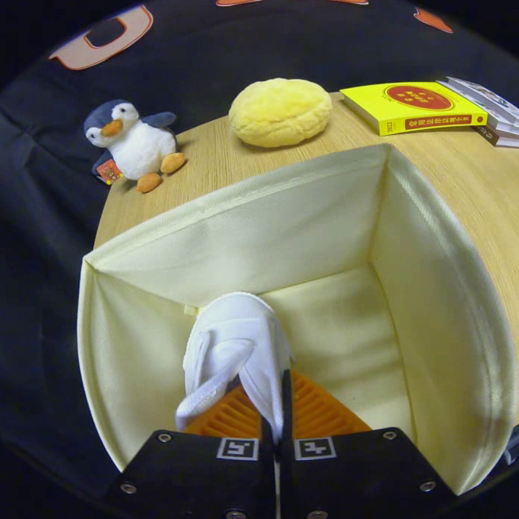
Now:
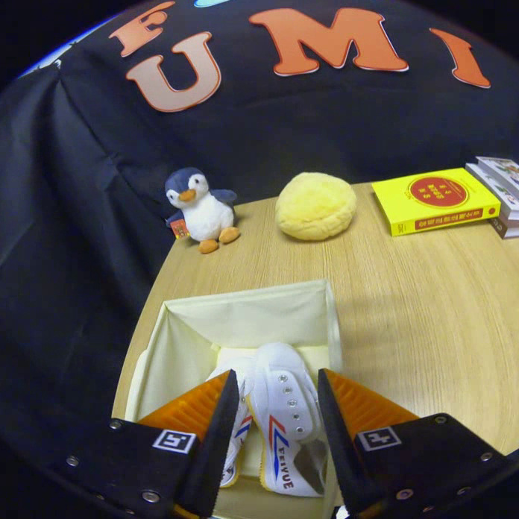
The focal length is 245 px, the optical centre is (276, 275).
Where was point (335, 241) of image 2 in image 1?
[312, 145]
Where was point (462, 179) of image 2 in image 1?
[440, 90]
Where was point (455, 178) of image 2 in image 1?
[433, 89]
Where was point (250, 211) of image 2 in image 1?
[195, 136]
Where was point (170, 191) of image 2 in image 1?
[90, 129]
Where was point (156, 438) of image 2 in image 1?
on the gripper
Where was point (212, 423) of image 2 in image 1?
on the gripper
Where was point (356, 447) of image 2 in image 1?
on the gripper
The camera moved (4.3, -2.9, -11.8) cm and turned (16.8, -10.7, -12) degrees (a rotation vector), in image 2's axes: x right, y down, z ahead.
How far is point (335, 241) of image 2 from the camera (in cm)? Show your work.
Same point in image 1: (312, 145)
Lens distortion: too large to triangulate
Estimated depth ≈ 49.7 cm
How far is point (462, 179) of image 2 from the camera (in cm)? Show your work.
Same point in image 1: (440, 90)
Lens distortion: too large to triangulate
Estimated depth ≈ 42.1 cm
